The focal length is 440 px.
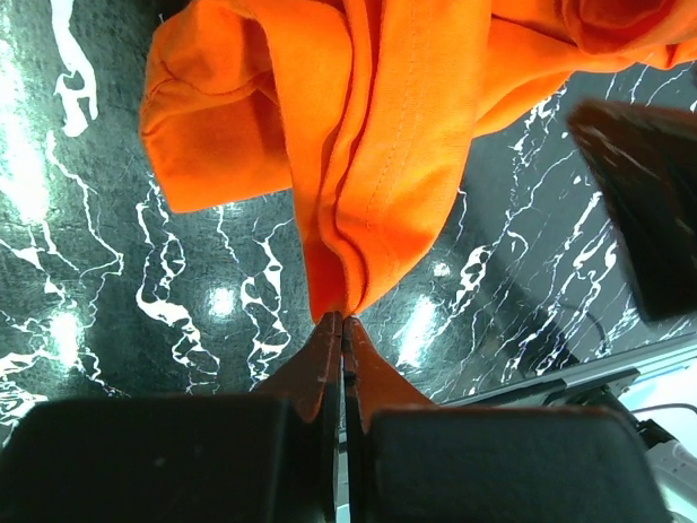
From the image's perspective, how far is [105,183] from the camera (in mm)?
187

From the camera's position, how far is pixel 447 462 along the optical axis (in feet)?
0.101

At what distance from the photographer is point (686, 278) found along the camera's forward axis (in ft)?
0.433

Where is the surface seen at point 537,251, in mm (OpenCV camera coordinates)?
(152, -8, 354)

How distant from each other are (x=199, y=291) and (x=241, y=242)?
1.50 inches

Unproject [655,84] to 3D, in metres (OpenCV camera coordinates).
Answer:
(0.203, -0.117, 0.289)

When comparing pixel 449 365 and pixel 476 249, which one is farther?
pixel 449 365

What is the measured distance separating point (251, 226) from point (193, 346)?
0.292ft

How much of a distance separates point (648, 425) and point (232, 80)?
2.166 feet

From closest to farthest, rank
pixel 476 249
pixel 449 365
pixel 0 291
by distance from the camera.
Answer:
pixel 0 291 → pixel 476 249 → pixel 449 365

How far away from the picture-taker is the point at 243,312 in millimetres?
266

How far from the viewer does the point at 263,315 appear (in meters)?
0.274

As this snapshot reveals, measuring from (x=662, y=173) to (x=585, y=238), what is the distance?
26.8 cm

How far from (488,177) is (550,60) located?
0.096 m

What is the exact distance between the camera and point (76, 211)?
190mm

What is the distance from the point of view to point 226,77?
143mm

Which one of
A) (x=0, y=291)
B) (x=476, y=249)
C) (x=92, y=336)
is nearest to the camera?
(x=0, y=291)

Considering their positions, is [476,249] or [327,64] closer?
[327,64]

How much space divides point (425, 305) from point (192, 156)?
22.3 centimetres

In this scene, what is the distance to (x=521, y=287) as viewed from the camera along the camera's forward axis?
37.9cm

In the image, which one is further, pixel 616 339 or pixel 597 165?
pixel 616 339

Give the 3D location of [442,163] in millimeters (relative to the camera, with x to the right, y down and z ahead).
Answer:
(32, -34, 153)

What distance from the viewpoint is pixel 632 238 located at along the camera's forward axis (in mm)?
143
